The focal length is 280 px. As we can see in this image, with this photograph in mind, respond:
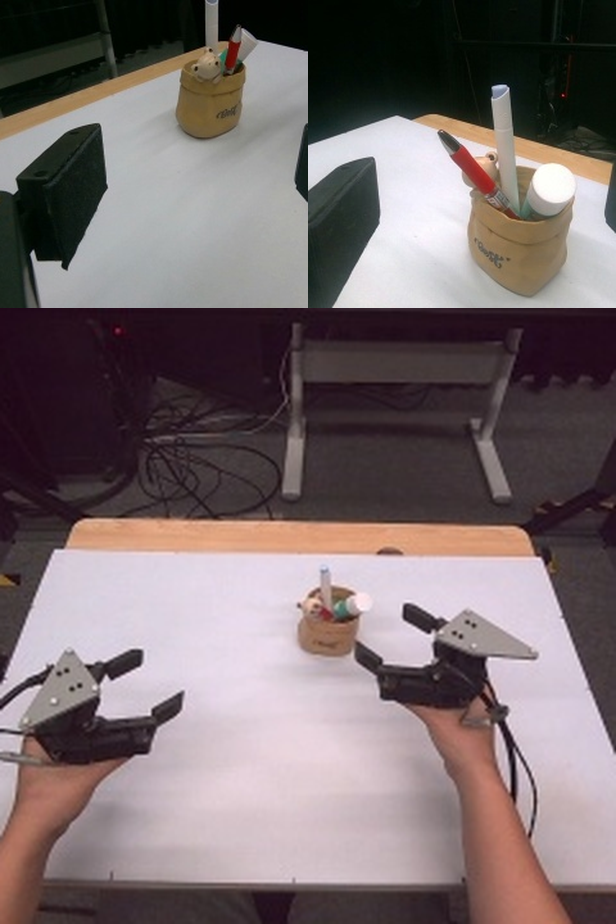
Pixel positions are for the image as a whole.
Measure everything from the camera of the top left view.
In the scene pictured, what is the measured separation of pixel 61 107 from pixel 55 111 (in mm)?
14

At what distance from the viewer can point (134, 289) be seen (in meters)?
0.204

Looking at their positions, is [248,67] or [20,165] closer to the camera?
[20,165]

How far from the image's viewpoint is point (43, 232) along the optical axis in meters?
0.079

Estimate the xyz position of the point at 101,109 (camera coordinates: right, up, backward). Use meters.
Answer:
(-0.076, 0.066, -0.428)

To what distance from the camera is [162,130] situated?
0.368 m

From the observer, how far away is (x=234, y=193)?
0.878 feet

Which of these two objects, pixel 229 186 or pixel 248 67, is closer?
pixel 229 186

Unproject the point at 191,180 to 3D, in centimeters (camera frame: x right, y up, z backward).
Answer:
(4.0, -2.7, -28.8)

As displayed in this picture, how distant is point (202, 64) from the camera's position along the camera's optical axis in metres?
0.283

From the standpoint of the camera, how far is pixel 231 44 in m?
0.262

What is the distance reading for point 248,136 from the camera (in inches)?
13.37

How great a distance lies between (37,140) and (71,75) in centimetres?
207.9

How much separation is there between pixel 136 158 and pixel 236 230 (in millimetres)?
144

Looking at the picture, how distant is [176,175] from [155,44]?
102.28 inches

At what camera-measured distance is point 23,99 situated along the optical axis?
2049 millimetres

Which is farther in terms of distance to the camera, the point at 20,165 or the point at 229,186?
the point at 20,165
